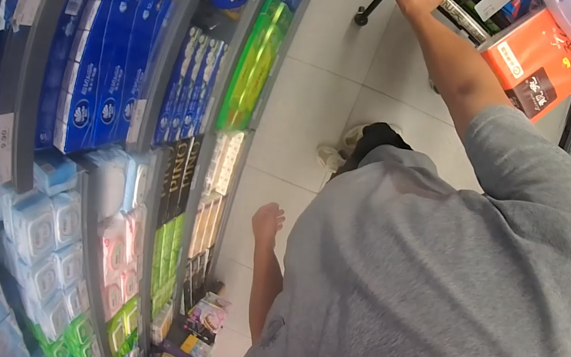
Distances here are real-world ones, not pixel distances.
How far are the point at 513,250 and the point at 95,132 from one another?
0.64 metres

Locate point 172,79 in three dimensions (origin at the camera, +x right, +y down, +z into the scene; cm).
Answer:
(-29.5, -24.6, 67.2)

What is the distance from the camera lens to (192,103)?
0.83 meters

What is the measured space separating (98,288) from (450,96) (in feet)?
2.75

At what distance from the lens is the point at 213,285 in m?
1.64

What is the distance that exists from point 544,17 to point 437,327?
1.669 ft

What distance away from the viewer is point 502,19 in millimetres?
398

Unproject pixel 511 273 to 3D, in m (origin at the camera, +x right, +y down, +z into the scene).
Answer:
(0.143, 0.063, 0.138)

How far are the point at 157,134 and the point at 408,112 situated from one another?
1.07 m

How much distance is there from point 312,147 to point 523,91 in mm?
1100

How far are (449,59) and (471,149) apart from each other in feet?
0.44

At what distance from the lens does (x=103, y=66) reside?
1.397 feet

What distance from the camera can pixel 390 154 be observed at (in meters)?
0.56

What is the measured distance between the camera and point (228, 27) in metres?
0.86

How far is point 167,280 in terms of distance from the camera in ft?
3.69

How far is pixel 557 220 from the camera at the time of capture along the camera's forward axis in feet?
0.39

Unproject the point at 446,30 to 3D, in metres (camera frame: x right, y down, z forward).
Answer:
(0.221, -0.215, 0.328)

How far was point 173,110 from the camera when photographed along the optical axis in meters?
0.74
